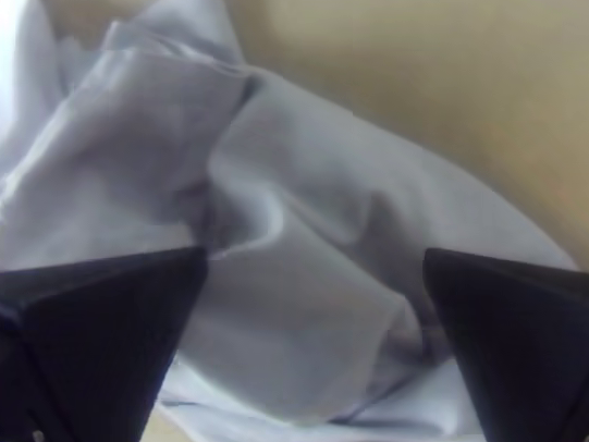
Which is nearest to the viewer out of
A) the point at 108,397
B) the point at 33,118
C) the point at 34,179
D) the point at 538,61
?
the point at 108,397

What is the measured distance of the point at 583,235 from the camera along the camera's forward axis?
0.492ft

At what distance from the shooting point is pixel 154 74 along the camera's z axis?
0.117 m

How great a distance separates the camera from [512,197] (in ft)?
0.513

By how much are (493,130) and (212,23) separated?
5.27 inches

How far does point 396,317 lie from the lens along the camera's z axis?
12.4 cm

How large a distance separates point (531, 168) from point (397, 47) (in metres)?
0.086

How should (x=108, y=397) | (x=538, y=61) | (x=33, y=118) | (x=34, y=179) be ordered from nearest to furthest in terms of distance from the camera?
(x=108, y=397) → (x=34, y=179) → (x=538, y=61) → (x=33, y=118)

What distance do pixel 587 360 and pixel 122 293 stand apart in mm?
87

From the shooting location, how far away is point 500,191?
157 millimetres

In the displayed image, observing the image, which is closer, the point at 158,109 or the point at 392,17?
the point at 158,109

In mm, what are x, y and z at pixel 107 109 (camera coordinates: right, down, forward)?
(-67, -37, 116)

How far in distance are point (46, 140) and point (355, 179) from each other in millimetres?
112

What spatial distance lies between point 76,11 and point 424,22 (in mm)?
221

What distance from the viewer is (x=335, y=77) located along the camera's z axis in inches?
6.43

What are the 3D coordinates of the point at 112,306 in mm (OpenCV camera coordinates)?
(-36, 18, 68)

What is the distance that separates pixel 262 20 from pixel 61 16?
161mm

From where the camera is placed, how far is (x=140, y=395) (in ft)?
0.262

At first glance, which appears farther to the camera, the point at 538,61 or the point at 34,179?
the point at 538,61

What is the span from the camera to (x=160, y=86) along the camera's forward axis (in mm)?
120

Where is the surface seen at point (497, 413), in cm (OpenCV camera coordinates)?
(4.7, 4.9, 7.2)

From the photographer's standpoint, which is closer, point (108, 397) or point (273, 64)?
point (108, 397)

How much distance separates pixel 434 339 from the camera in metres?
0.130
